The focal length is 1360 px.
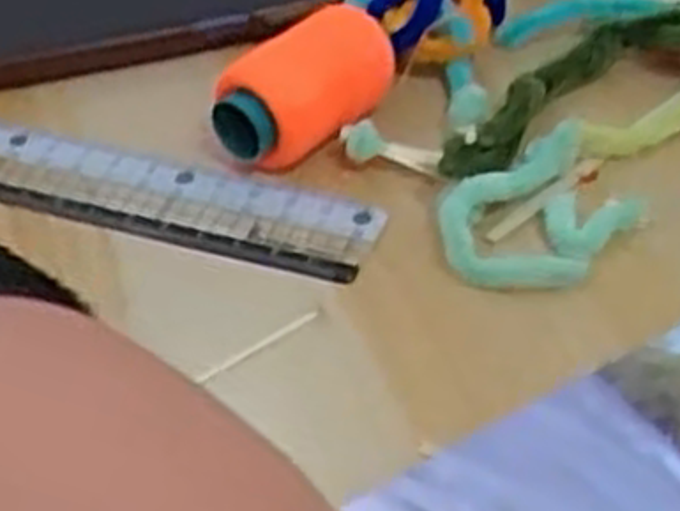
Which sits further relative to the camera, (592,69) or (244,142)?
(592,69)

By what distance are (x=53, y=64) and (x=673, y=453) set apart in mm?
217

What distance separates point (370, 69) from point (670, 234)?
9.0cm

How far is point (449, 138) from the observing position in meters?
0.36

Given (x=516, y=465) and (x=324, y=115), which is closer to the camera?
(x=516, y=465)

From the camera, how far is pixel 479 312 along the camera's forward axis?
1.065ft

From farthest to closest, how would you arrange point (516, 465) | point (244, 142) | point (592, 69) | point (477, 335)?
point (592, 69), point (244, 142), point (477, 335), point (516, 465)

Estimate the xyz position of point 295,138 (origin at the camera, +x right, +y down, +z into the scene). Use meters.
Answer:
(-0.011, -0.030, 0.351)

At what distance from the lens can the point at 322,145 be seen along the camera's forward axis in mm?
361

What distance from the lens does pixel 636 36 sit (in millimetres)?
390

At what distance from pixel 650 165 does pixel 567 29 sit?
6.2 cm

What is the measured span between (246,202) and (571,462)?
118 millimetres

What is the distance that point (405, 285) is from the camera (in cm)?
33.0

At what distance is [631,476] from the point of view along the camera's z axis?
27.6 cm

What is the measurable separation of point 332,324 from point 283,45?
0.09m

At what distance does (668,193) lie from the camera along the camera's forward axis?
1.163 ft

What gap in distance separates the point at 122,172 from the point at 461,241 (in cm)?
9.6

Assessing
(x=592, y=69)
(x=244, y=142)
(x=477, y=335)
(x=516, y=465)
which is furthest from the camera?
(x=592, y=69)

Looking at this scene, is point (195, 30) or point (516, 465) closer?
point (516, 465)

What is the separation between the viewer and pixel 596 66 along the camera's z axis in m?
0.39

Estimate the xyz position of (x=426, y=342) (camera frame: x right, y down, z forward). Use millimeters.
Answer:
(20, 20, 317)

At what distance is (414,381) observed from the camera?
31.1cm

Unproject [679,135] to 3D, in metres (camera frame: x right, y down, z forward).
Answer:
(0.093, -0.033, 0.371)
